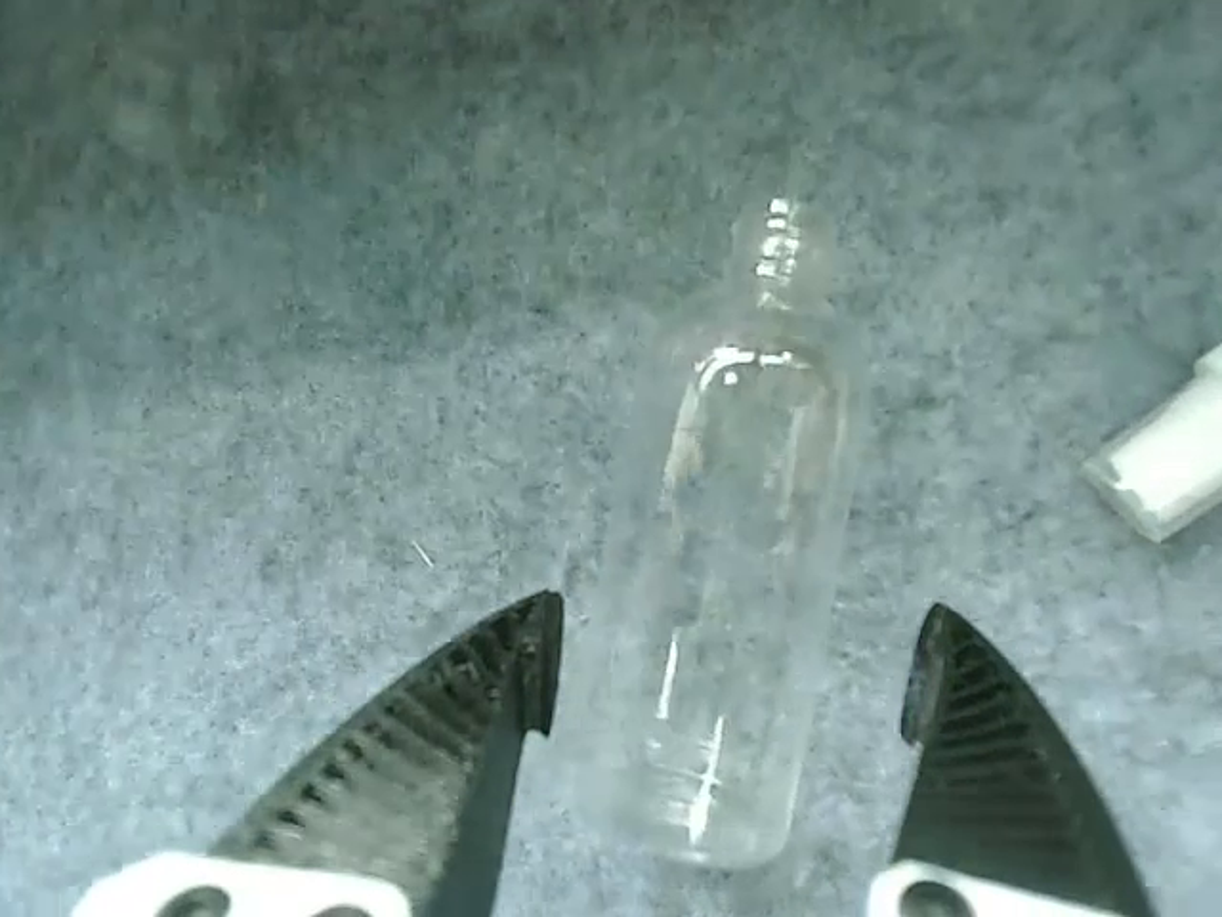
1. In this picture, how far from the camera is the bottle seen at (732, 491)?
17.6 cm
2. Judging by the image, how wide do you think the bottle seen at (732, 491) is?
4.8 cm
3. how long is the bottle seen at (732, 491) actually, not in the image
13.6 cm
